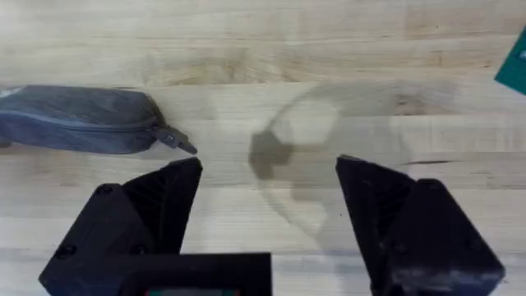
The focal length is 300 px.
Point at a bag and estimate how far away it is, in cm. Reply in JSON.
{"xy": [99, 120], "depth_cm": 33.0}
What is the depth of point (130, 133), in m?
0.34
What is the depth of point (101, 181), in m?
0.42
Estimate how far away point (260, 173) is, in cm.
39.4
